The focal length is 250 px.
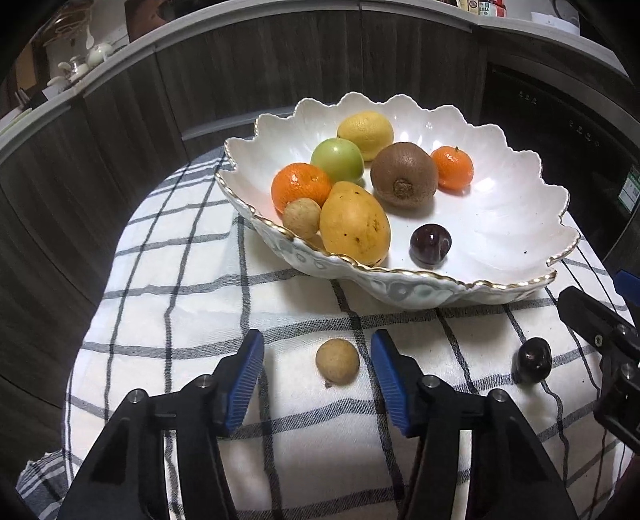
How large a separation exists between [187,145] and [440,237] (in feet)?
2.716

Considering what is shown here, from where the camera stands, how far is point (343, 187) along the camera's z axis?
139 mm

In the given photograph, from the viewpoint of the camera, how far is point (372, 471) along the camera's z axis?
0.090 metres

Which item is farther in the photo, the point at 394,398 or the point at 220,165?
the point at 220,165

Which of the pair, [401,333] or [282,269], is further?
[282,269]

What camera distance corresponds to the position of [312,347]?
0.441ft

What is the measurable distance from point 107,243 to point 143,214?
2.452ft

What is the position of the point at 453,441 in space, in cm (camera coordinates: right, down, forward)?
(3.7, 4.6, 4.8)

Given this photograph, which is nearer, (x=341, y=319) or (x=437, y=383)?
(x=437, y=383)

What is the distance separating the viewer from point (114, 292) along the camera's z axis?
170 mm

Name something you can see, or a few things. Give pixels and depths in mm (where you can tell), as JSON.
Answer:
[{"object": "small tan longan", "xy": [337, 362], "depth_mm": 113}, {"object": "white scalloped bowl", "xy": [423, 288], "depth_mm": 81}, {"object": "plum", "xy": [534, 360]}]

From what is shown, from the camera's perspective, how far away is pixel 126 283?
17.5cm

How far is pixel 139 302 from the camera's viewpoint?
0.530 feet

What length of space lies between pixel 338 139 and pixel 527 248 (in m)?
0.176

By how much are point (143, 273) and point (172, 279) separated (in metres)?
0.040

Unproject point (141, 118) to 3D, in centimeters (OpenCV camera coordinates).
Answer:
(-58.1, -50.7, 53.2)

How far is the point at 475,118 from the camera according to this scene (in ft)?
1.892

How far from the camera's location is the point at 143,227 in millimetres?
224
